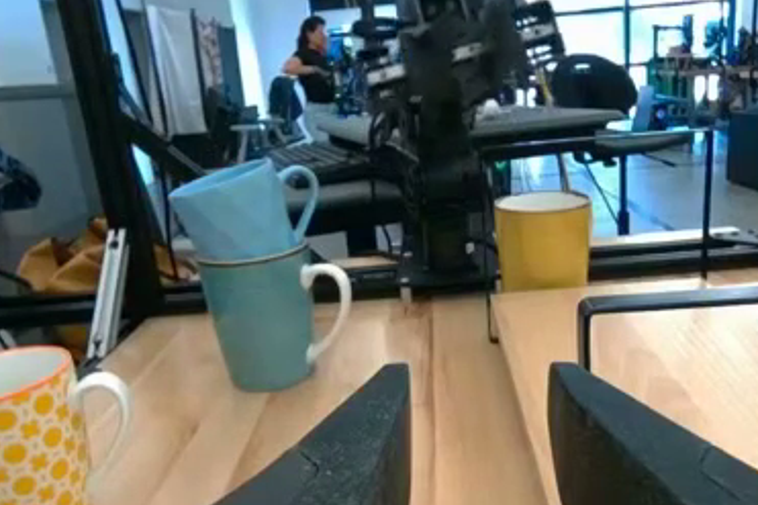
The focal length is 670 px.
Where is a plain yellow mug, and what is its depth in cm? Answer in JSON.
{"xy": [542, 238], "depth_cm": 65.2}
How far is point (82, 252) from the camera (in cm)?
137.5
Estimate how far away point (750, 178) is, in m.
4.790
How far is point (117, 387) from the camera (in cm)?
40.7
